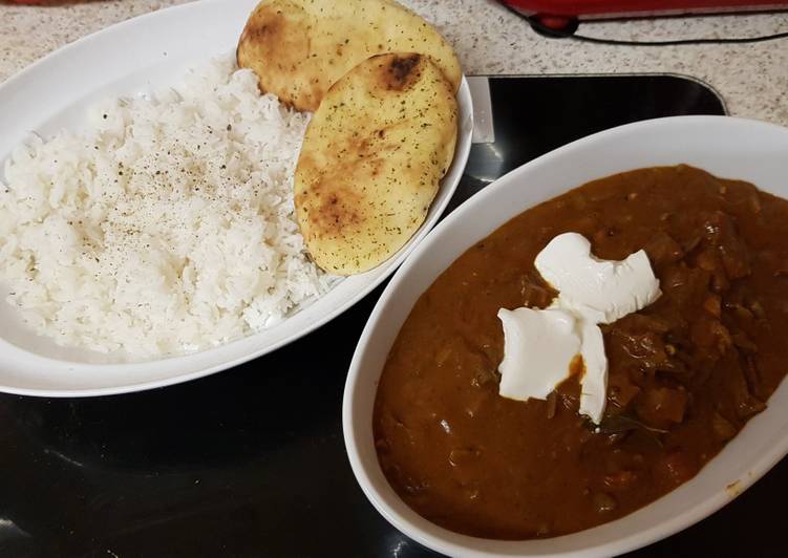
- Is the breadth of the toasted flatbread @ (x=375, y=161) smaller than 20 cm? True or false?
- true
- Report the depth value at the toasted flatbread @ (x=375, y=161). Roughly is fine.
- 52 cm
